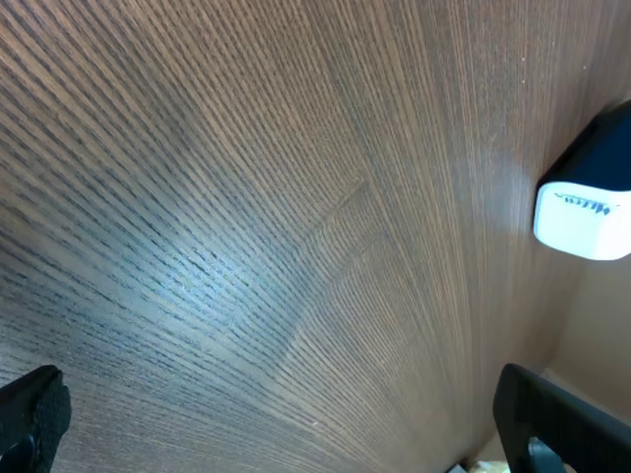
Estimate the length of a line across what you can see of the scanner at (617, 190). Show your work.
Real span ≈ 11.1 cm
Edges: (617, 107), (617, 259)
Apparent span = 259 − 107 = 152 px
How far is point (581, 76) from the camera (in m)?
0.268
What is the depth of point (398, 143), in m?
0.176
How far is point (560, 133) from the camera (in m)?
0.289
